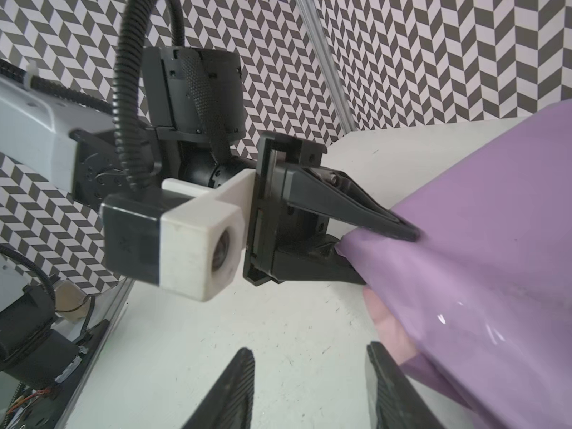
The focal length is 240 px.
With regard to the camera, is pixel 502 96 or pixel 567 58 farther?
pixel 502 96

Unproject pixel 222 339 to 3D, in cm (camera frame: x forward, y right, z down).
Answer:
(25.3, -6.6, 12.3)

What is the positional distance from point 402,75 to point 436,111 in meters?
0.097

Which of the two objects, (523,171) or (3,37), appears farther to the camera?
(3,37)

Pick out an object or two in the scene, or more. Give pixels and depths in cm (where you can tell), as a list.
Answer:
- pale pink underside (388, 326)
- paper (510, 241): 10.9 cm

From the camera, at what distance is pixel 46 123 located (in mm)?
180

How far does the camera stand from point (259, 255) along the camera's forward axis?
156mm

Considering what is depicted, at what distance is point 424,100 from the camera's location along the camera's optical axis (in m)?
0.471

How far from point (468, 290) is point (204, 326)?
0.268 meters

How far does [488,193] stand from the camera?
0.136 m

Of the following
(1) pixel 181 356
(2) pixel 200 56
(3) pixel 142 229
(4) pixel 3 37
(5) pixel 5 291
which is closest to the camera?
(3) pixel 142 229

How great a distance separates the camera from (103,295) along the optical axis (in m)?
0.526

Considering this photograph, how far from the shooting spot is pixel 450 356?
0.090m

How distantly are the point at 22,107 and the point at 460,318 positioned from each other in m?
0.301

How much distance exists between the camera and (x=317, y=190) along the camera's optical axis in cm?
13.9

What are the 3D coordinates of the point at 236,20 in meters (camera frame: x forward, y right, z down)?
(0.598, -0.123, -0.454)

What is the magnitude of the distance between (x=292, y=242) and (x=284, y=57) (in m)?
0.651

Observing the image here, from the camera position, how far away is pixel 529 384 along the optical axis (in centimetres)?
7.6
